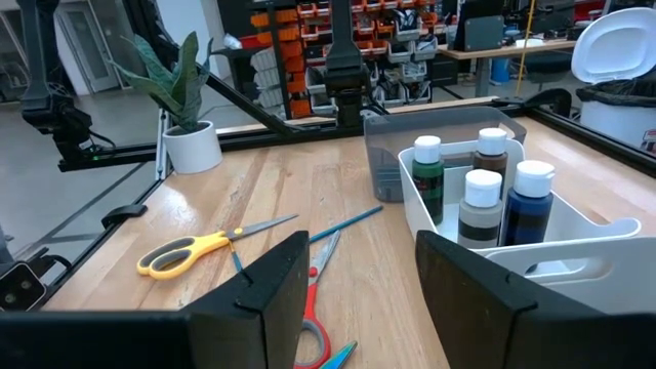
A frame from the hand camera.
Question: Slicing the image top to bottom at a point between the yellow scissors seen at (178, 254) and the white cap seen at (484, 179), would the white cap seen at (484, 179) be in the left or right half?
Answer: Right

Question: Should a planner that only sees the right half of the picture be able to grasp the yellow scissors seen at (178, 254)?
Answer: No

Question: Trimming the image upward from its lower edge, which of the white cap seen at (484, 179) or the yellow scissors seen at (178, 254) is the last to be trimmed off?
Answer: The white cap

